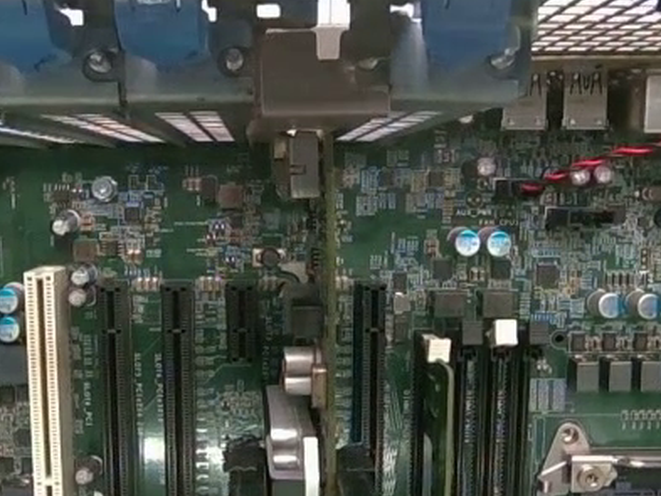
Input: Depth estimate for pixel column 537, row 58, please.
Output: It's 18cm away.
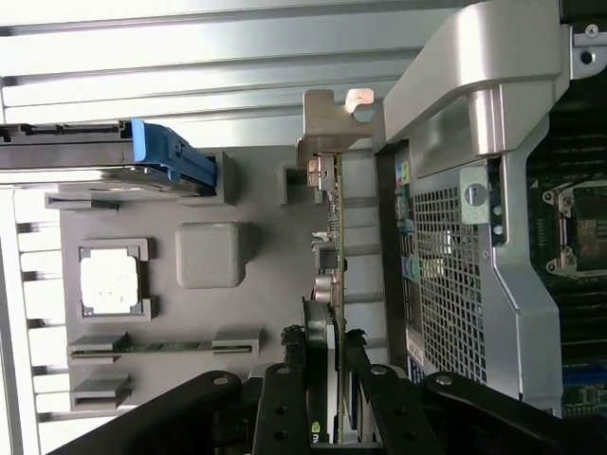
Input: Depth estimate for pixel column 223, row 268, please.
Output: It's 16cm away.
